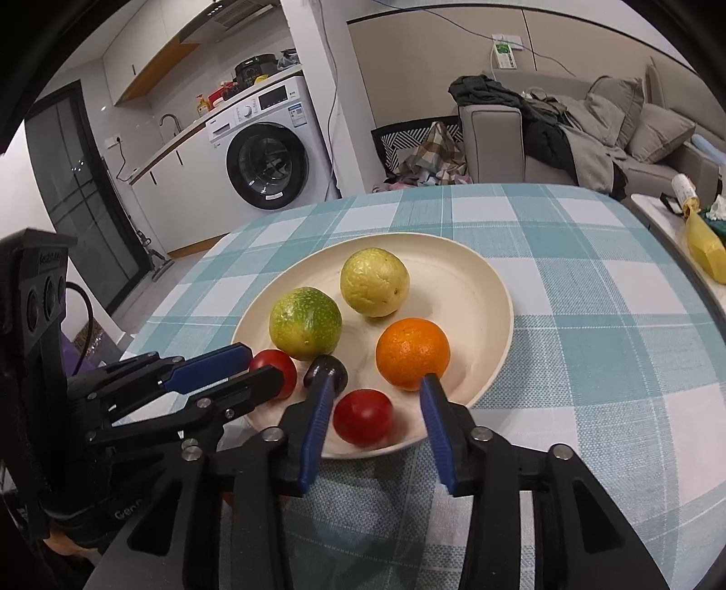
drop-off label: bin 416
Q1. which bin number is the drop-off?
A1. Bin 416

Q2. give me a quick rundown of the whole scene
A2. A black gripper with blue-tipped fingers is over a table with a checked cloth, near a round cream plate of assorted fruit. Behind the table there's a kitchen counter with a front-loading washer on the left and a grey sofa piled with clothes and cushions on the right.

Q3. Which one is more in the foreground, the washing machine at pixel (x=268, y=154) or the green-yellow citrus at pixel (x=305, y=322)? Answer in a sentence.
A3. From the camera's viewpoint, the closer of the washing machine at pixel (x=268, y=154) and the green-yellow citrus at pixel (x=305, y=322) is the green-yellow citrus.

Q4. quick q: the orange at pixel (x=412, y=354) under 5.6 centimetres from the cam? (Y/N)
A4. N

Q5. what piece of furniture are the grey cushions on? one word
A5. Sofa

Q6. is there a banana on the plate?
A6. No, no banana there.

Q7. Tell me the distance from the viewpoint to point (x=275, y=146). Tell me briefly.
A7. From the lens, point (x=275, y=146) is about 110.9 centimetres away.

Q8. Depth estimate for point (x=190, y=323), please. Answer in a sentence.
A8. From where the picture was taken, point (x=190, y=323) is about 25.4 centimetres away.

